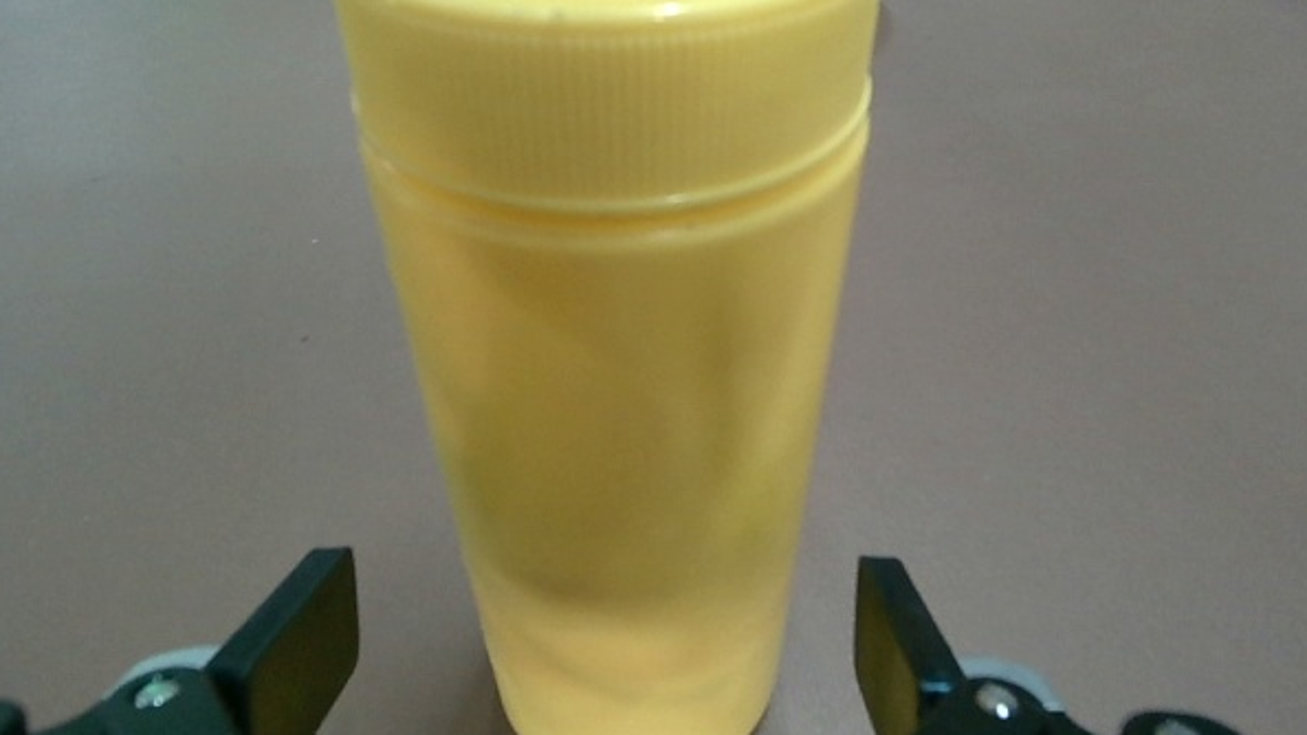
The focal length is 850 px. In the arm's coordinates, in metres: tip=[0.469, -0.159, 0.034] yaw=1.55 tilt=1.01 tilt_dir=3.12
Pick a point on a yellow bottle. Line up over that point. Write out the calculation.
Yellow bottle: pixel (608, 18)
Going straight down, the gripper lands at: (613, 575)
Offset right in the image: about 0.007 m
Offset up in the image: about -0.021 m (measured parallel to the ground, though from here the point appears above the landing spot)
Image right, in the arm's axes = (cos(yaw), sin(yaw)) = (cos(1.55), sin(1.55)) = (0.021, 1.000)
Image up, in the arm's axes = (-sin(yaw), cos(yaw)) = (-1.000, 0.021)
Move = offset right * image right + offset up * image up = 0.007 * (0.021, 1.000) + (-0.021) * (-1.000, 0.021) = (0.021, 0.007) m
Goal = tip + move = (0.469, -0.159) + (0.021, 0.007) = (0.490, -0.152) m
Distance to move = sqrt(0.021^2 + 0.007^2) = 0.022 m
Lined up before moving (within 0.02 m)? 0.022 >= 0.02, so no
